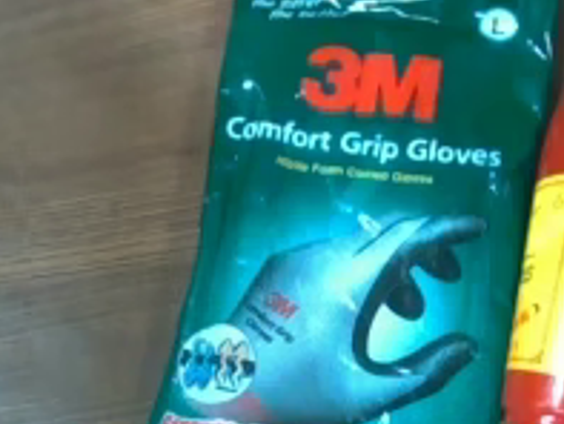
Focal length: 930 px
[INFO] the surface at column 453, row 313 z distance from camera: 36 cm.
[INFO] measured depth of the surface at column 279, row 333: 36 cm.
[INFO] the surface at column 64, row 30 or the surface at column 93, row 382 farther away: The surface at column 64, row 30.
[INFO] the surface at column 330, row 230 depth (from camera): 38 cm.
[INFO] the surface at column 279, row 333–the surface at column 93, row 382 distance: 8 cm.
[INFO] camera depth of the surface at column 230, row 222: 38 cm.
